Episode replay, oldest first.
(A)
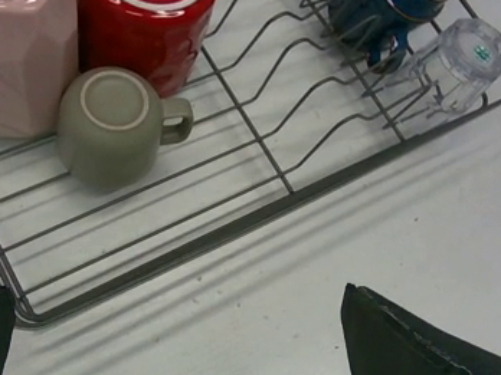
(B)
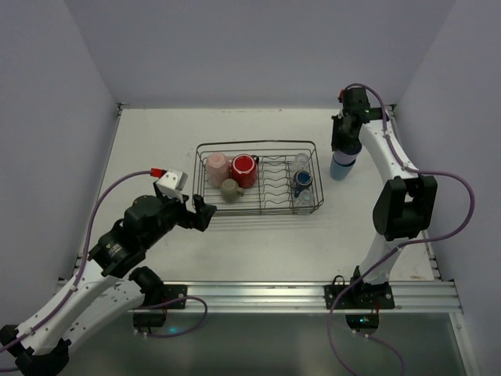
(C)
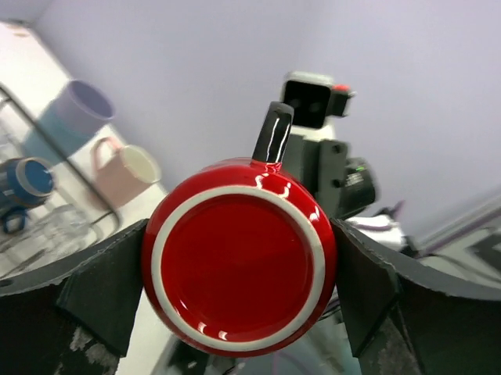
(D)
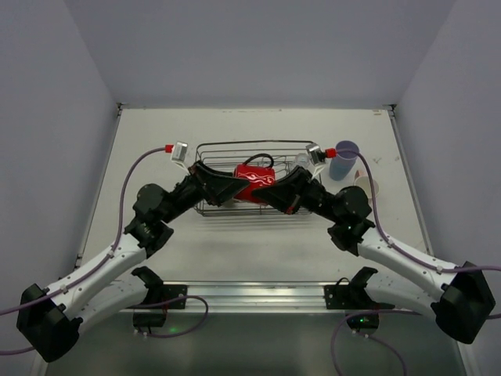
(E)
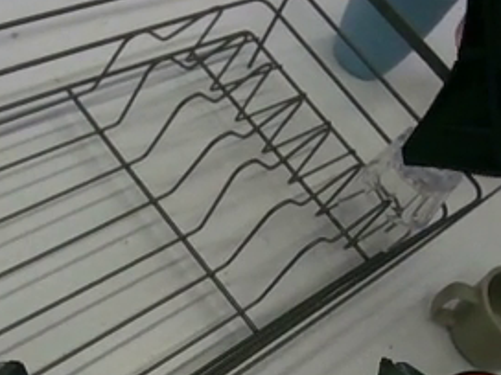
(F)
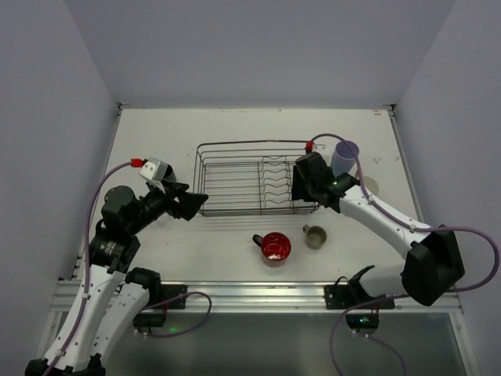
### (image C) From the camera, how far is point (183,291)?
12.0 cm

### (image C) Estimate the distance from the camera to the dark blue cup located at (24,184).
34.5 cm

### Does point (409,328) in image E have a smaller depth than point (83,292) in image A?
no

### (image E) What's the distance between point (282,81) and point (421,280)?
19.7 cm

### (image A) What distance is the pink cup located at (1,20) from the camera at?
26.3 cm

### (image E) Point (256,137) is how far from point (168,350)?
19.6 cm

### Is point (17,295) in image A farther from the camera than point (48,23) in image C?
no

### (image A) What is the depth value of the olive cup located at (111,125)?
31.7 cm

